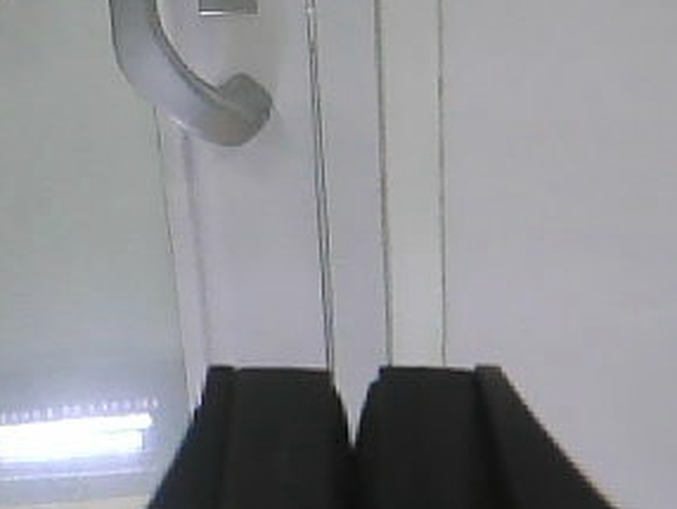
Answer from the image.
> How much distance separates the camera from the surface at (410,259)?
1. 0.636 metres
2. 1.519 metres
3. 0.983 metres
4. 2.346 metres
1
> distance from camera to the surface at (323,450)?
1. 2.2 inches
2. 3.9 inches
2
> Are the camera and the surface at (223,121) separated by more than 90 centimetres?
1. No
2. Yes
1
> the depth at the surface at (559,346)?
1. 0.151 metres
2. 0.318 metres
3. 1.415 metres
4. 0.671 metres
4
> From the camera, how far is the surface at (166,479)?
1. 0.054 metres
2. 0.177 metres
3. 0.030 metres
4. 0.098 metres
4
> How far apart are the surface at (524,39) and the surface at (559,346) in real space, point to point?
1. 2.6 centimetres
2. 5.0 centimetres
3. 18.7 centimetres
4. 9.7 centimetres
3
